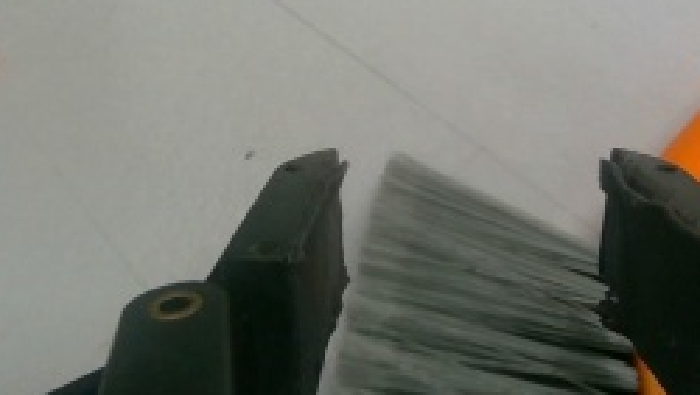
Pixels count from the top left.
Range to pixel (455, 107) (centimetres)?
18.4
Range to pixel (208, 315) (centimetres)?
6.8
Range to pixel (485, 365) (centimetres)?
14.2
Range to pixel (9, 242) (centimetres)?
18.5
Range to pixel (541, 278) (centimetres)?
15.0
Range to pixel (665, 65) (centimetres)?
17.7
